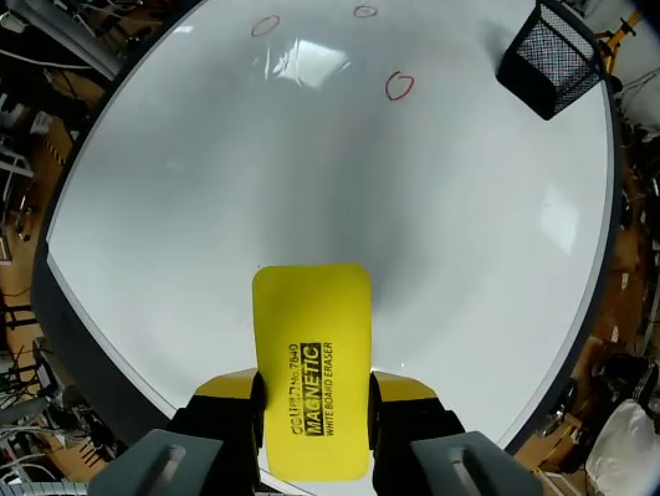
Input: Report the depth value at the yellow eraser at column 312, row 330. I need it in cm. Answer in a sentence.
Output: That's 9.4 cm.
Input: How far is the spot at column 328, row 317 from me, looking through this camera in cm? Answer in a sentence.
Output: The spot at column 328, row 317 sits about 9.6 cm away.
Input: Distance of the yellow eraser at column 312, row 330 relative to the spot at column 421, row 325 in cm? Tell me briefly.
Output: Looks like 10.7 cm.
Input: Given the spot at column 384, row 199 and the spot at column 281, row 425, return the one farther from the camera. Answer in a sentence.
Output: The spot at column 384, row 199 sits farther back.
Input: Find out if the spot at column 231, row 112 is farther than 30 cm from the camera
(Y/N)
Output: N
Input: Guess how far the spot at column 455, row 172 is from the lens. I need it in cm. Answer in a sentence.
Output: Its depth is about 17.7 cm.
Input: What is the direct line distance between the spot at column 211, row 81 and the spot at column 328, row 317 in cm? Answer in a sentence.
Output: It's about 24.0 cm.
